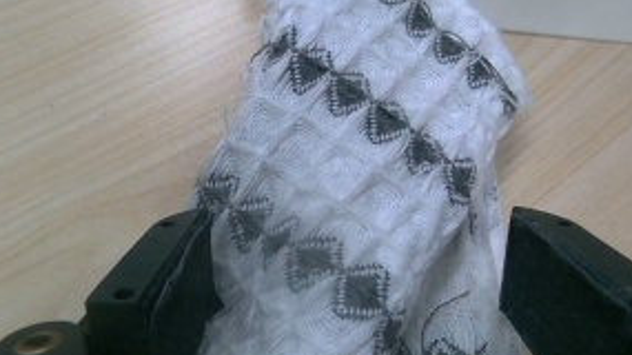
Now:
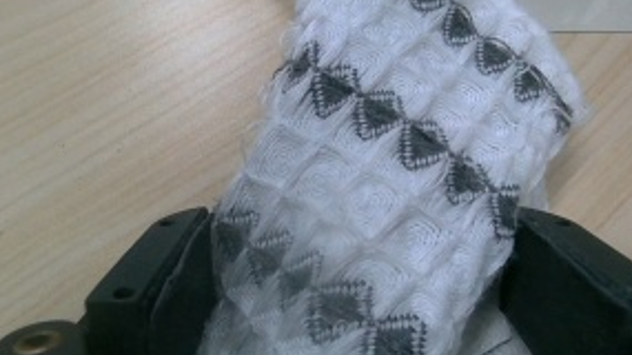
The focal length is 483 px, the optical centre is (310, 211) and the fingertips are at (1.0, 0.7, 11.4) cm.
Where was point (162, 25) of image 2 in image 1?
[154, 3]
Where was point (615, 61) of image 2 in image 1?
[562, 65]
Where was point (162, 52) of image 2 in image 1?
[152, 27]
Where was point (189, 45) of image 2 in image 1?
[177, 23]
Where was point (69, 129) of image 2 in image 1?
[60, 91]
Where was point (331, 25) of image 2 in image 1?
[308, 12]
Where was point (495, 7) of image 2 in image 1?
[451, 5]
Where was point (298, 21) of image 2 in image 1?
[273, 10]
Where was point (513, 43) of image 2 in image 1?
[466, 37]
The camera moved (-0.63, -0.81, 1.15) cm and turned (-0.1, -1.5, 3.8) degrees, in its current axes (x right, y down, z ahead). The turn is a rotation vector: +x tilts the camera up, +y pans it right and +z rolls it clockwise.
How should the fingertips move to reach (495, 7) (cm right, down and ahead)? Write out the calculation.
Match in image 1: (451, 5)
Lens distortion: small
Corrected for the turn = (451, 5) rotated by (0.1, 1.5, -3.8) degrees = (451, -7)
Disparity in x = 451 - 495 = -44 px
Pixels from centre = 451 - 310 = 141 px
Depth = (focal length · move right - pixels from centre · move ahead) / disparity = (483 · (-0.63) - 141 · 1.15) / (-44) = (-304.29 - 162.15) / (-44) = -466.44 / (-44) = 10.6 cm
Right of the camera = (x - centre x) · depth / focal length = (495 - 310) · 10.6 / 483 = 4.1 cm
Down from the camera = (y - centre y) · depth / focal length = (7 - 211) · 10.6 / 483 = -4.5 cm
From the fingertips = (right, down, depth) - fingertips = (4.1, -4.5, 10.6) - (1.0, 0.7, 11.4) = (3.1, -5.2, -0.8) cm
Is that point where the fingertips would close? no
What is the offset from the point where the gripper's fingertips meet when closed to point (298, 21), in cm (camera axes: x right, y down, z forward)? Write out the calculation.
Match in image 1: (273, 10)
Lens distortion: small
Corrected for the turn = (273, 10) rotated by (0.1, 1.5, -3.8) degrees = (272, 12)
Disparity in x = 272 - 298 = -26 px
Pixels from centre = 272 - 310 = -38 px
Depth = (focal length · move right - pixels from centre · move ahead) / disparity = (483 · (-0.63) - (-38) · 1.15) / (-26) = (-304.29 - (-43.7)) / (-26) = -260.59 / (-26) = 10.0 cm
Right of the camera = (x - centre x) · depth / focal length = (298 - 310) · 10.0 / 483 = -0.2 cm
Down from the camera = (y - centre y) · depth / focal length = (21 - 211) · 10.0 / 483 = -3.9 cm
From the fingertips = (right, down, depth) - fingertips = (-0.2, -3.9, 10.0) - (1.0, 0.7, 11.4) = (-1.2, -4.6, -1.4) cm
Is that point where the fingertips would close? no
